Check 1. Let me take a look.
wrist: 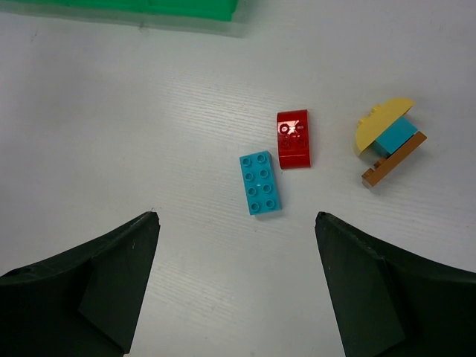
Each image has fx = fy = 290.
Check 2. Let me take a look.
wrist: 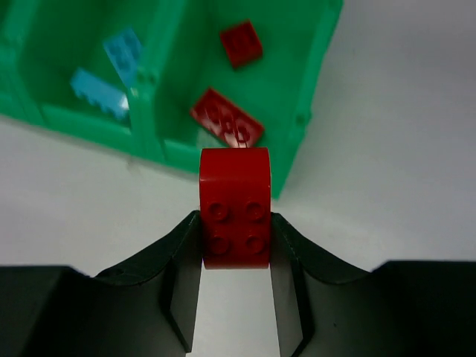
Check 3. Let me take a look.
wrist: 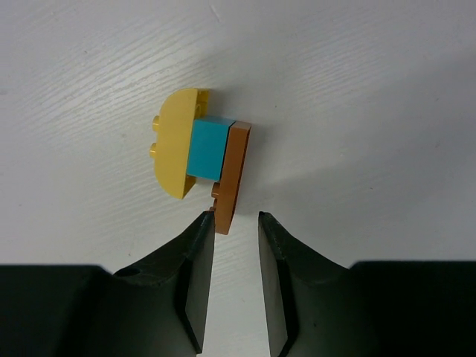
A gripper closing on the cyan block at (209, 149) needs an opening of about 1.9 centimetres.
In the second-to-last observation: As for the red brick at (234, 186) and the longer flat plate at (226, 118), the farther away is the longer flat plate.
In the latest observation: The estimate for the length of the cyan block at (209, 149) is 3.2 centimetres.
